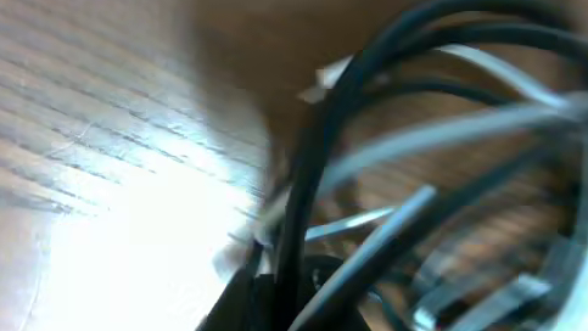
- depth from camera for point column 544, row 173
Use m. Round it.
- 0.14 m
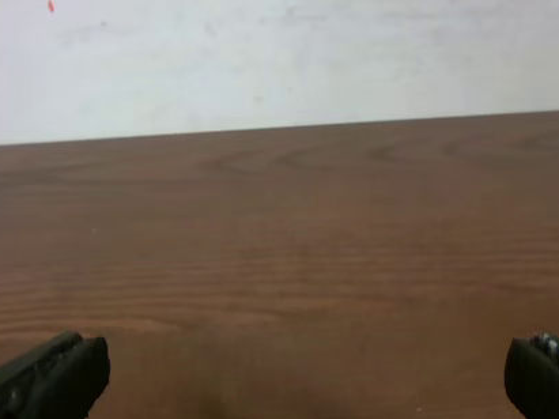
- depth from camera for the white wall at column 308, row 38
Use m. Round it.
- 0.56 m
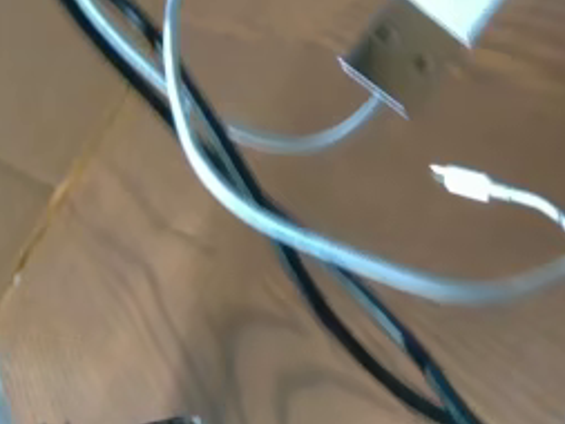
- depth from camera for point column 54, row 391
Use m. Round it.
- 0.69 m
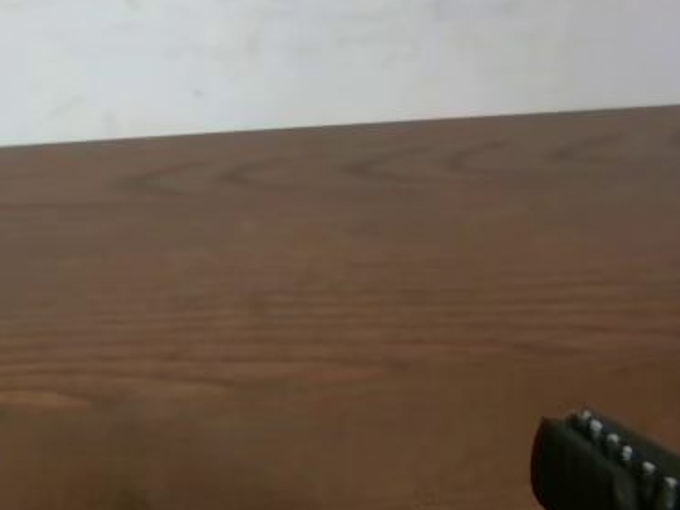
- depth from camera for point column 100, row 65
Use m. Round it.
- 0.54 m
